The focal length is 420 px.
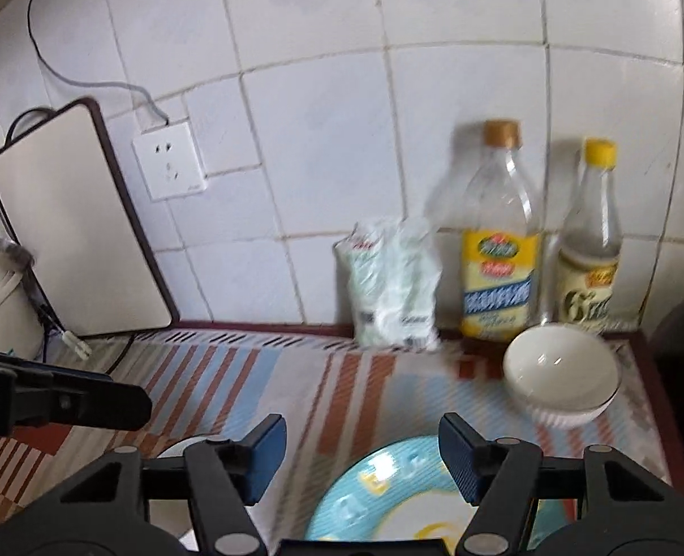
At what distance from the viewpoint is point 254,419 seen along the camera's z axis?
1.424ft

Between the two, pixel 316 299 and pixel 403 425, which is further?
pixel 316 299

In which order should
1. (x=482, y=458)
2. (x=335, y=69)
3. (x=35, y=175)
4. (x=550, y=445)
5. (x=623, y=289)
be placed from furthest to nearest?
1. (x=35, y=175)
2. (x=623, y=289)
3. (x=335, y=69)
4. (x=550, y=445)
5. (x=482, y=458)

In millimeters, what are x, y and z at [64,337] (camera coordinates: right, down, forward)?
(-479, 87, 598)

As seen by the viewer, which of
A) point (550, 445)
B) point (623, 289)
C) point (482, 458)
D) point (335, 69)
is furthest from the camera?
point (623, 289)

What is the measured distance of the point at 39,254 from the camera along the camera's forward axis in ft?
1.831

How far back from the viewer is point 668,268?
1.274ft

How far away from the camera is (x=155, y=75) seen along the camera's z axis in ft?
1.348

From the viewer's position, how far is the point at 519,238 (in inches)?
14.18

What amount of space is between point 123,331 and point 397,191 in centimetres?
49.6

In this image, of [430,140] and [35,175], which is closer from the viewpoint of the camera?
[430,140]

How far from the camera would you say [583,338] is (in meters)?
0.372

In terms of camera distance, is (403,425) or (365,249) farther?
(365,249)

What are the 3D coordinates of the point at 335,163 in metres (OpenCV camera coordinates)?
(-0.008, -0.123, 0.436)

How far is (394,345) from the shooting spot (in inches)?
18.80

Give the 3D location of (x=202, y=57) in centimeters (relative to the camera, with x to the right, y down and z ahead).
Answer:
(-15.1, -24.3, 39.2)

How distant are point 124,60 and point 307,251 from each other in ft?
1.107

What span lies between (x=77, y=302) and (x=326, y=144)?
1.605 feet

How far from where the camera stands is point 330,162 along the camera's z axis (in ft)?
1.432

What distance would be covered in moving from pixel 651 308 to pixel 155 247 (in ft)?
2.203

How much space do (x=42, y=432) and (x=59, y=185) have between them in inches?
13.94

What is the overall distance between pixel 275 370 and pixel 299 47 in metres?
0.368

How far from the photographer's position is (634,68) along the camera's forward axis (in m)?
0.293
